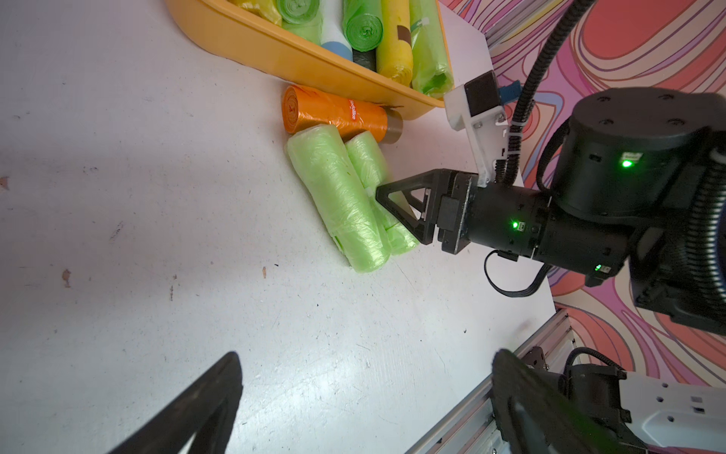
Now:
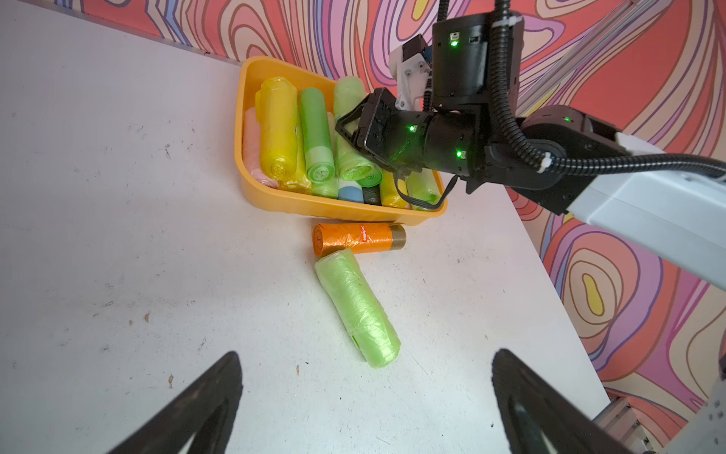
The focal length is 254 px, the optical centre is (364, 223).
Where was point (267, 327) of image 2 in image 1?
[220, 218]
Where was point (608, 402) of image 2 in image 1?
[553, 314]
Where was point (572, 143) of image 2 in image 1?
moved
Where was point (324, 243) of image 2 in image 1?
[301, 114]
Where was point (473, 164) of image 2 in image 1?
moved
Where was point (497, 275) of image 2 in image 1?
hidden
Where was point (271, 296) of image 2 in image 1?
[225, 178]
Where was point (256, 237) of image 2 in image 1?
[197, 91]
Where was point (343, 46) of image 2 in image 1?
out of view
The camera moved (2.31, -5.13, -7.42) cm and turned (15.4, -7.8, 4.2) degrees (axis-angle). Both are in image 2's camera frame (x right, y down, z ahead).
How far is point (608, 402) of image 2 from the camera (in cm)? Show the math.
Match in image 1: (553, 314)
Lens distortion: small, but non-square pixels can throw off triangulation
Estimated depth ≈ 53.7 cm
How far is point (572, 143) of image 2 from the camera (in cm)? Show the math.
Match in image 1: it moved, so can't triangulate
Estimated depth ≈ 18.7 cm
